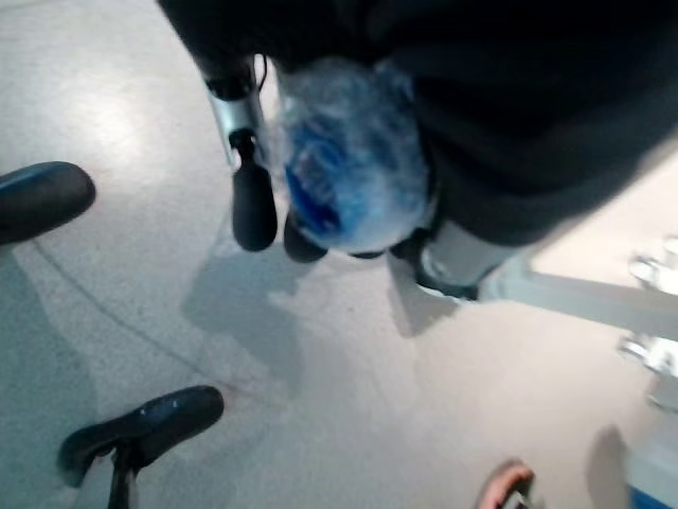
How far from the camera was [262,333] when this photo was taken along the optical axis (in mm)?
531

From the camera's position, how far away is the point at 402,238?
4.61 inches

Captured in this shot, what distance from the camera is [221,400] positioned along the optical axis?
0.50m

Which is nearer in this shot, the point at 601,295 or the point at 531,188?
the point at 531,188

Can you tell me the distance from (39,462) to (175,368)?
189 mm

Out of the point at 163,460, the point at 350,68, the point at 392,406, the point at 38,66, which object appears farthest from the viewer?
the point at 392,406

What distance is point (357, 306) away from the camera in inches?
23.50

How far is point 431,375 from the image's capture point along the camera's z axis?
0.70m

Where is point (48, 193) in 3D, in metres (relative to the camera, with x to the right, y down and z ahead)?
(-0.344, -0.093, 0.381)

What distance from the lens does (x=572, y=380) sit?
99.3cm

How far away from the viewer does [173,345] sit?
476 millimetres

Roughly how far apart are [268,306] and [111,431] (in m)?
0.26

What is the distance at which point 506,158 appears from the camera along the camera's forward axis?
0.07m

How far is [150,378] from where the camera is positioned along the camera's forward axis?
1.536ft

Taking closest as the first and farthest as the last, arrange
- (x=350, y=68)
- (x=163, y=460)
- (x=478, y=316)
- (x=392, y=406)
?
(x=350, y=68)
(x=163, y=460)
(x=392, y=406)
(x=478, y=316)

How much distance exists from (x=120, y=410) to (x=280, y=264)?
11.70 inches

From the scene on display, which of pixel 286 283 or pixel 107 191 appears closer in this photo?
pixel 107 191

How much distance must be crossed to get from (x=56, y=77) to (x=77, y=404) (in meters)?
0.41

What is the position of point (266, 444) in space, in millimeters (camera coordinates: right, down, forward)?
(-133, 287, 557)

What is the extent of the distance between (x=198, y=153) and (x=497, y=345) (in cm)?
74.1

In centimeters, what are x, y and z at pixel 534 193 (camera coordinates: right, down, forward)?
(4.0, -1.7, 7.0)

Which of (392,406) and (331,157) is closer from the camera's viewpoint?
(331,157)

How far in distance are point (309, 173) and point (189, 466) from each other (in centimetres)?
56.4
